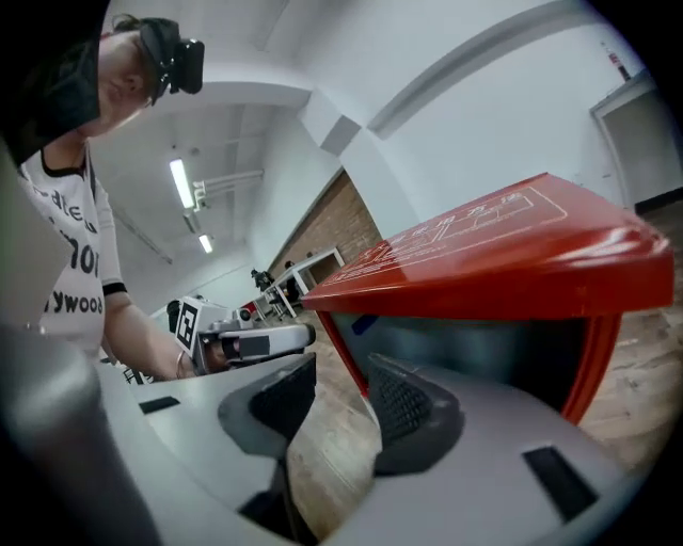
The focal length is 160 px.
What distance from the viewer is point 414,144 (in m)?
1.041

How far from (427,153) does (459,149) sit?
10.02 inches

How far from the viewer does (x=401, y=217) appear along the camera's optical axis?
126.9 centimetres

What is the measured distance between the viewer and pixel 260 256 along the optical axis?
4944 mm

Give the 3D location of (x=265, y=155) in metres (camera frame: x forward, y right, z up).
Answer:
(2.344, -1.358, 2.183)

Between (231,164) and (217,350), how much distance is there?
3769 mm

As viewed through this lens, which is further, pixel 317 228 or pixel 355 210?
pixel 317 228

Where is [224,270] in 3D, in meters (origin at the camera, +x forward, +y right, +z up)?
(5.065, -4.170, 0.207)

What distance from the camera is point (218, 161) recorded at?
2197mm

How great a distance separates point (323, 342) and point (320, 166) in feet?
6.248

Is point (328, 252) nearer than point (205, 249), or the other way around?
point (328, 252)

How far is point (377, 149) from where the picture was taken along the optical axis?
43.88 inches

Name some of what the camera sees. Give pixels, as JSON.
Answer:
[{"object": "box", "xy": [502, 242]}]

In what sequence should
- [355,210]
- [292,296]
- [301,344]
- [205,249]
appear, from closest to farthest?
[301,344], [355,210], [292,296], [205,249]

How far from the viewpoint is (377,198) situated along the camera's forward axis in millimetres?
1344

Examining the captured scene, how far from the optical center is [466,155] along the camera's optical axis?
0.824 metres

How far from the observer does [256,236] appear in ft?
14.356

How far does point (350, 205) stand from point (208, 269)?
5.661 metres
